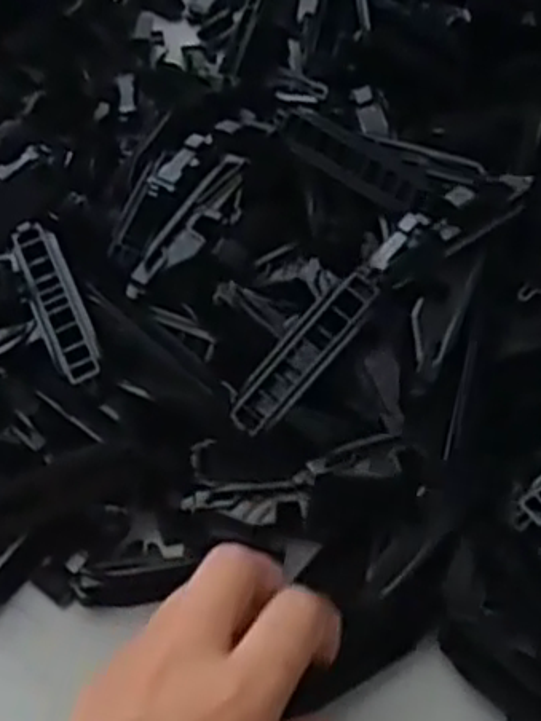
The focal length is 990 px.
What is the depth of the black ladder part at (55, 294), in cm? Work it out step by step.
Edge pixels: (22, 223), (87, 380)
Actual span ≈ 6.7 cm
Span in pixels = √((87 − 22)² + (380 − 223)²) = 170 px
Depth = focal length × actual span / span in pixels = 990 × 6.7 / 170 = 39.0 cm
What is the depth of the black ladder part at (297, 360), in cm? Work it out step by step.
Edge pixels: (374, 273), (238, 427)
Actual span ≈ 7.8 cm
Span in pixels = √((374 − 238)² + (427 − 273)²) = 205 px
Depth = focal length × actual span / span in pixels = 990 × 7.8 / 205 = 37.7 cm
